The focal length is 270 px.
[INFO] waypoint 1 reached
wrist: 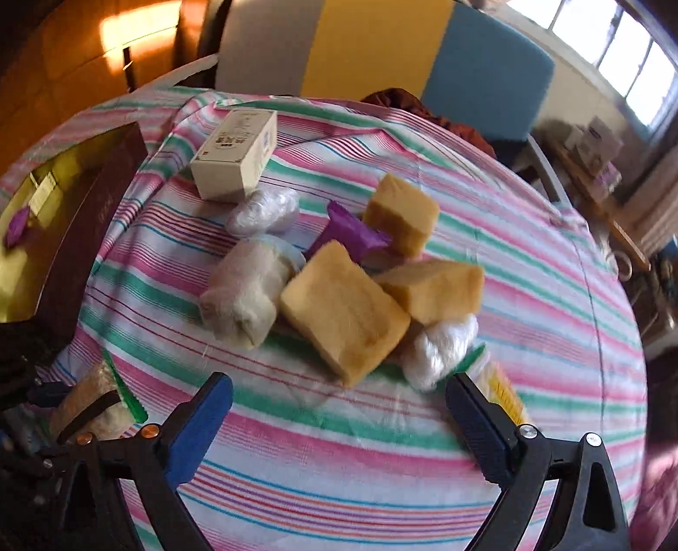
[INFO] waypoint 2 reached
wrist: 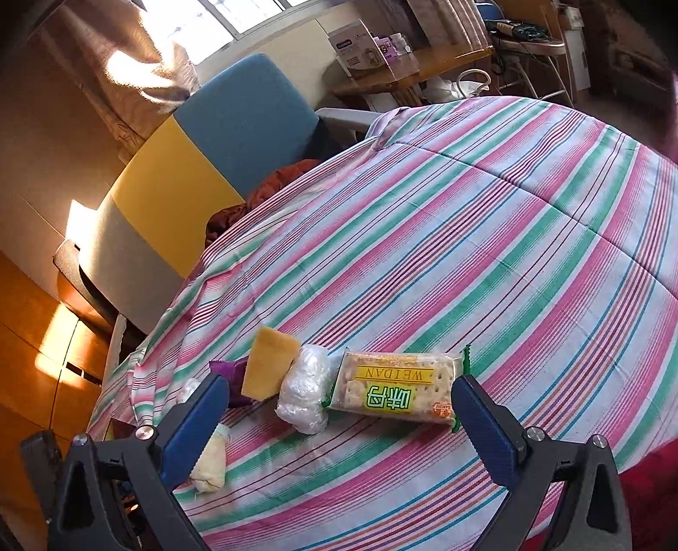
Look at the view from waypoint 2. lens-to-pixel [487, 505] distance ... 97mm.
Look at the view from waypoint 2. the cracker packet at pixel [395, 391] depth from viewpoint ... 162mm.
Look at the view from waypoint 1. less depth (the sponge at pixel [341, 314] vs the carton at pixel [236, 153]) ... The sponge.
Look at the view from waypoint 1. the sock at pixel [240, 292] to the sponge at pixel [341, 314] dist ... 57mm.
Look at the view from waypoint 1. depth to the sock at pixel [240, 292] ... 136mm.
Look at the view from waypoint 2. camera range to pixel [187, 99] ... 651mm.
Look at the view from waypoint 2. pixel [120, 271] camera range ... 791mm.
